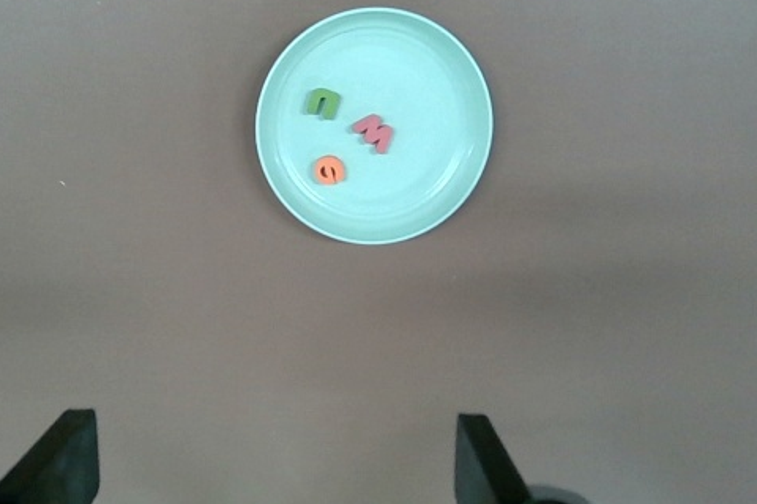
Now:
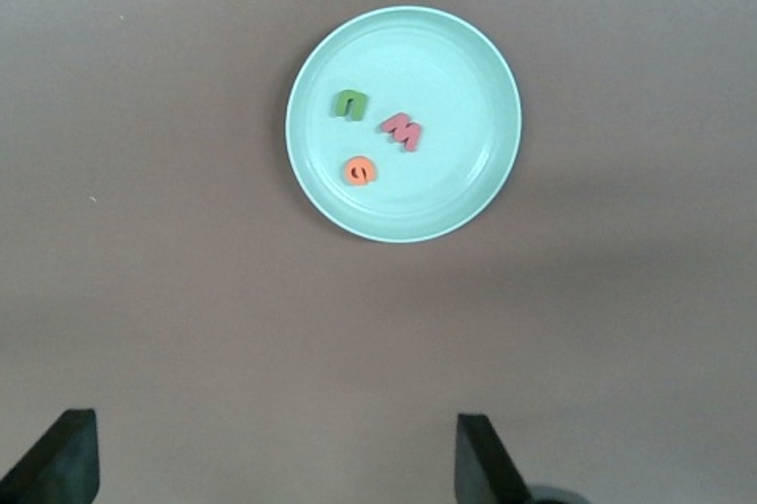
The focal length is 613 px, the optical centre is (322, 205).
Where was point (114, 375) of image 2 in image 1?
[76, 360]
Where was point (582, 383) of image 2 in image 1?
[544, 395]
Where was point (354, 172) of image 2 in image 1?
[323, 171]
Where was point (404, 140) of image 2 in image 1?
[375, 142]
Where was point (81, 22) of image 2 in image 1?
[57, 6]
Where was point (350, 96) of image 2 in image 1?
[323, 95]
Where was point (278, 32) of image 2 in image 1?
[254, 26]
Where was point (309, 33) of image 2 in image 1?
[286, 30]
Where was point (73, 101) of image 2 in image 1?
[46, 84]
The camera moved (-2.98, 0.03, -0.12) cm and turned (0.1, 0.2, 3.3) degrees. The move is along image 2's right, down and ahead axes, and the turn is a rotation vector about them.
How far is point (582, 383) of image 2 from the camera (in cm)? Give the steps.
Same point in image 1: (544, 395)
Lens distortion: small
With the camera's turn undone = (544, 395) rotated by (-0.1, -0.2, -3.3) degrees = (552, 383)
Disparity in x = 552 - 582 = -30 px
Pixels from centre = 552 - 322 = 230 px
Depth = (focal length * move right - pixels from centre * move ahead) / disparity = (613 * (-2.98) - 230 * (-0.12)) / (-30) = (-1826.74 - (-27.6)) / (-30) = -1799.14 / (-30) = 60.0 cm
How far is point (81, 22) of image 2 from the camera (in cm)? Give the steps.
Same point in image 1: (57, 6)
Lens distortion: small
With the camera's turn undone = (57, 6) rotated by (-0.1, -0.2, -3.3) degrees = (44, 23)
Disparity in x = 44 - 81 = -37 px
Pixels from centre = 44 - 322 = -278 px
Depth = (focal length * move right - pixels from centre * move ahead) / disparity = (613 * (-2.98) - (-278) * (-0.12)) / (-37) = (-1826.74 - 33.36) / (-37) = -1860.1 / (-37) = 50.3 cm
